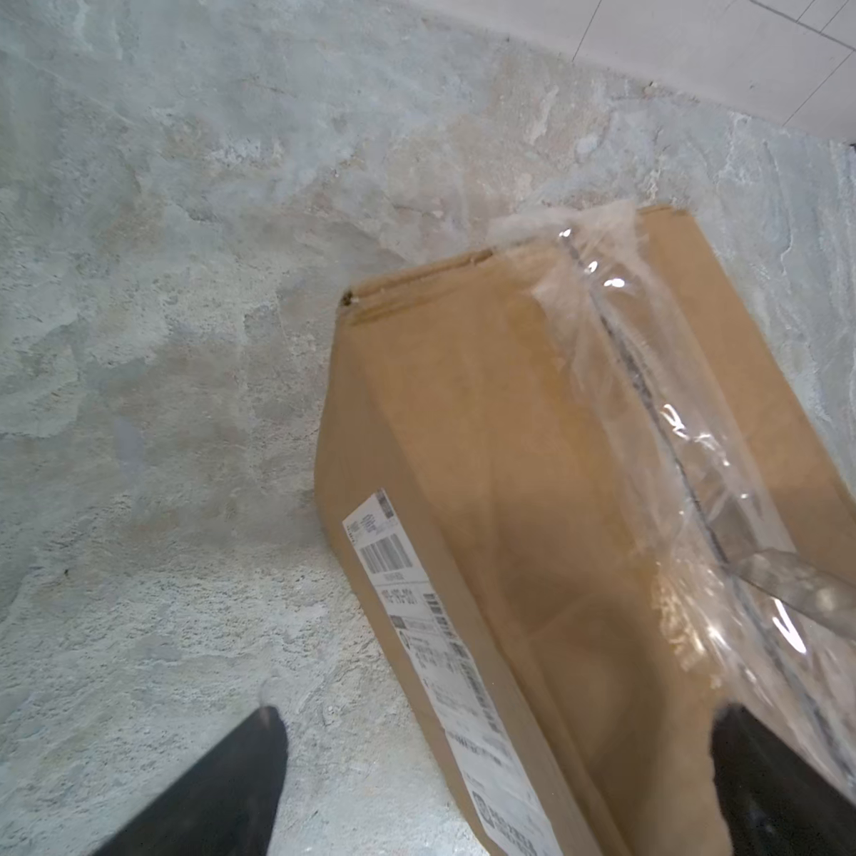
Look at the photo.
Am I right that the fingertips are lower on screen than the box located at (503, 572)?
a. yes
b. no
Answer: a
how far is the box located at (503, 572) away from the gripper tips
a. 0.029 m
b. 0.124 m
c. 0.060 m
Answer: a
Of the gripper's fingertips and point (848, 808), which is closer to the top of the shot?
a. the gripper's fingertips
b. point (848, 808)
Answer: a
